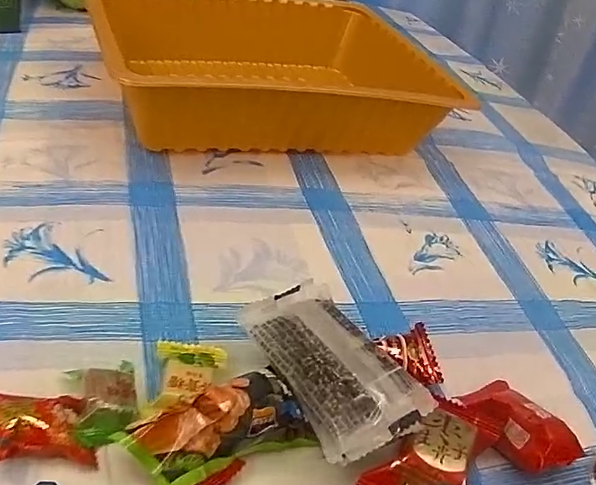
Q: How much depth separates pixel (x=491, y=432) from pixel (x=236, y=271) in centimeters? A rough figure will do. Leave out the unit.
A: 7
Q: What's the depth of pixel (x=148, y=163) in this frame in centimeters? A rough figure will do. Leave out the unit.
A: 41
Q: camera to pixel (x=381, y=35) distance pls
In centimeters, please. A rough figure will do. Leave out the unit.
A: 56
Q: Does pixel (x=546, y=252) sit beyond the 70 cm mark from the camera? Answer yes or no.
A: no
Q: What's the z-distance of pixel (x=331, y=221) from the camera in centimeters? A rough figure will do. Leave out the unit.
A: 40
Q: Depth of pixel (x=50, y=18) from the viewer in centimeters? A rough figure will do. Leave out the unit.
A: 60
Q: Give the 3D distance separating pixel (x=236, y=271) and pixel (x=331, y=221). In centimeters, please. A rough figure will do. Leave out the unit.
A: 9
